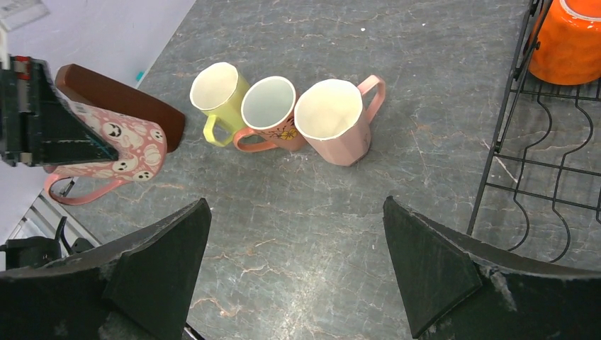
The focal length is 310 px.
With x increasing rightward in the image, would sorting the list [the pink mug at pixel x=332, y=117, the yellow mug at pixel x=220, y=85] by descending x leave it unchanged?
yes
If the orange handle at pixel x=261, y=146 were slid right in the camera's view with the gripper held still, would the two get closer?
yes
Suppose the yellow mug at pixel x=220, y=85 and the pink mug at pixel x=332, y=117 swapped spots. In the image, which side of the pink mug at pixel x=332, y=117 would the yellow mug at pixel x=220, y=85 then be on: left or right?
right
If the picture loses rows of pixels from its bottom, does the orange handle outlast the yellow mug at pixel x=220, y=85?
no
